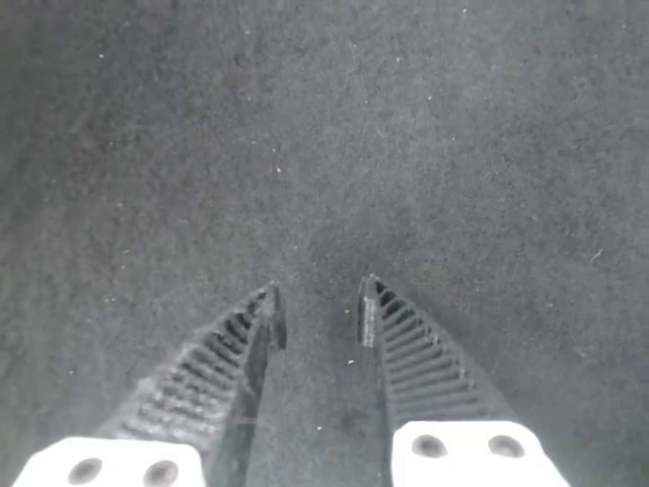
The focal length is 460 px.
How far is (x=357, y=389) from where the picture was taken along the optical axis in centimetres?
14.0

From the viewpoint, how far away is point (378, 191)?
14.0cm

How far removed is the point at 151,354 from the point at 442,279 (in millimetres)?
92

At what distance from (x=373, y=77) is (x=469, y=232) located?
0.06 meters

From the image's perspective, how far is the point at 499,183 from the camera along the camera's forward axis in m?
0.14

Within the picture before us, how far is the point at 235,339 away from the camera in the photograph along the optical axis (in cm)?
10.1

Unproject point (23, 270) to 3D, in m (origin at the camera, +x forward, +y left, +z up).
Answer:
(0.145, 0.093, -0.011)

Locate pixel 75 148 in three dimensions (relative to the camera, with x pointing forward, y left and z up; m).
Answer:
(0.145, 0.076, 0.027)

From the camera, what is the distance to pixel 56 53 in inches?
5.72

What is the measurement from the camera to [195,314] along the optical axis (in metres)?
0.14

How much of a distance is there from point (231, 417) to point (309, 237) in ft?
0.22

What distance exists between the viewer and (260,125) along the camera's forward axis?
0.14m

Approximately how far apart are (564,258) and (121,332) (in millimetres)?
137

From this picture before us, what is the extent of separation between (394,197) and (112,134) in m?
0.09

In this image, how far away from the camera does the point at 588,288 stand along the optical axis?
0.450ft

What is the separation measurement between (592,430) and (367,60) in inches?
5.10

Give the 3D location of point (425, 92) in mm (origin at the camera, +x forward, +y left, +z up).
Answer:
(140, -32, 44)

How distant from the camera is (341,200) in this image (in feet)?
0.46
